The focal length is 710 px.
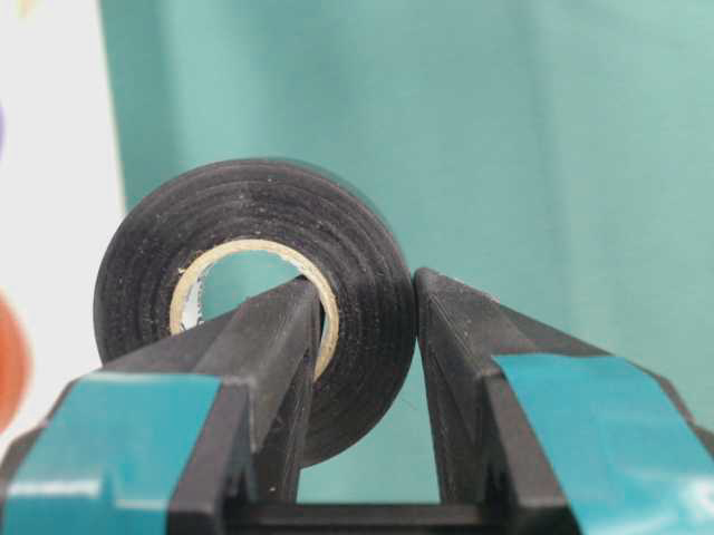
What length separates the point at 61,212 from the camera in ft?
0.79

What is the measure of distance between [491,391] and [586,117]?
0.574 feet

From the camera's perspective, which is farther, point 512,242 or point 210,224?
point 512,242

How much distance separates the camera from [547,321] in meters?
0.24

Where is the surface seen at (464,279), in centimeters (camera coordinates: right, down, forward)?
(4.0, 0.5, 23.8)

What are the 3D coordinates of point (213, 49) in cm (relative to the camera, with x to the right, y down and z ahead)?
(-4.5, -7.4, 24.6)

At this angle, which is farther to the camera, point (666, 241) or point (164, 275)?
point (666, 241)

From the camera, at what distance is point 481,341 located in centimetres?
11.0

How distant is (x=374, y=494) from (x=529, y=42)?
16.1 cm

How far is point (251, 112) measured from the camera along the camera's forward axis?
0.24m

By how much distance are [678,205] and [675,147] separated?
0.065 ft

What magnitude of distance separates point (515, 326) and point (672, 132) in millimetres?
154

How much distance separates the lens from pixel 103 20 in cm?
24.6

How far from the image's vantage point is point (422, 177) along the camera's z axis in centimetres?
24.1

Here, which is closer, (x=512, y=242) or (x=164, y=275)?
(x=164, y=275)

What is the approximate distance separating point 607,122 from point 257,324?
168mm

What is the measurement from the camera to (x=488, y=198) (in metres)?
0.24

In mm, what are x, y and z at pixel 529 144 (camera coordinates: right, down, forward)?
(63, -40, 241)

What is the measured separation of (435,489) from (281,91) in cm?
14.3

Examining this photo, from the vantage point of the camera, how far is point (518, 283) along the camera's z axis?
0.24m

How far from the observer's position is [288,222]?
13.7 cm
